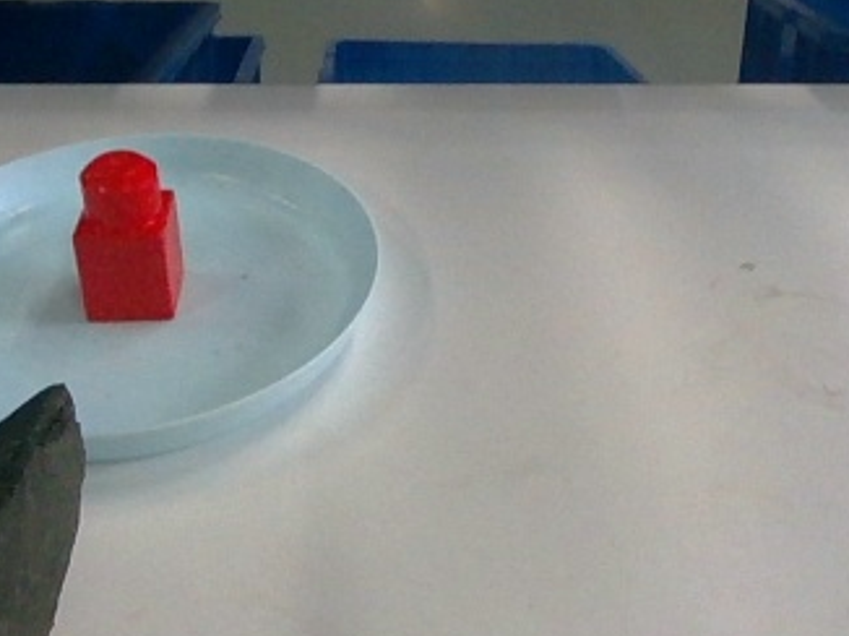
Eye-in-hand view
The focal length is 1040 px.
Operator: Determine how far the end effector tips are from the red one-stud block.
A: 277 millimetres B: 136 millimetres C: 67 millimetres D: 565 millimetres
Robot: A
